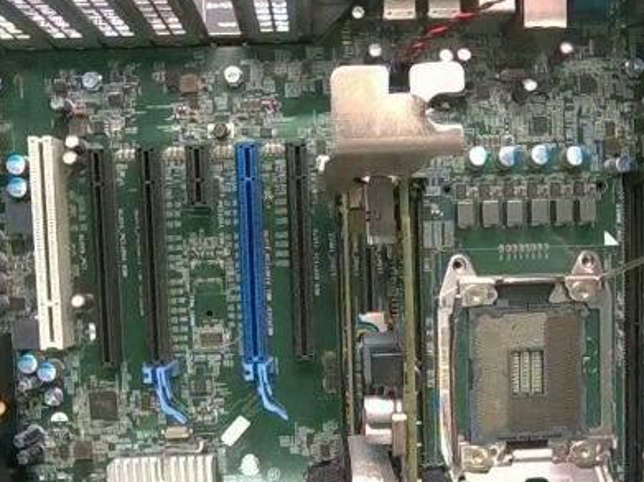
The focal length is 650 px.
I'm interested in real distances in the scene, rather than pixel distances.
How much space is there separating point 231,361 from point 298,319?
0.04 metres

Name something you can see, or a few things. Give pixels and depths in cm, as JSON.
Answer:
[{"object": "gpu", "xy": [382, 285], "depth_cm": 27.1}, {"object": "empty CPU socket", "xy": [522, 366], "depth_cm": 27.4}]

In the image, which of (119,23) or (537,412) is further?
(537,412)

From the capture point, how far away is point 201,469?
0.26m

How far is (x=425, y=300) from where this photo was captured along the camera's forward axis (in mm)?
274

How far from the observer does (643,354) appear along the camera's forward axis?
27.5 centimetres

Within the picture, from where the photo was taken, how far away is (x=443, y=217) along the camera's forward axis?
10.88 inches

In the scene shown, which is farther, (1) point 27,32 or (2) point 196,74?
(2) point 196,74

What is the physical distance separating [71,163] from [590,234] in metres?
0.22

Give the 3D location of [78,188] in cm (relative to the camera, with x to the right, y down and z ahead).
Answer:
(-10.2, -2.2, 27.5)

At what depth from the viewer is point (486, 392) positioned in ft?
0.90

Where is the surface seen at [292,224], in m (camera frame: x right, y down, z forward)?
(-0.012, -0.007, 0.272)

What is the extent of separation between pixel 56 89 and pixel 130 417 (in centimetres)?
14.0

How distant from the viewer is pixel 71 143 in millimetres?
265

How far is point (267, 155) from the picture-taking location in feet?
0.91

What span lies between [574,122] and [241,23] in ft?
0.47

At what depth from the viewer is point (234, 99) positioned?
27.7 centimetres
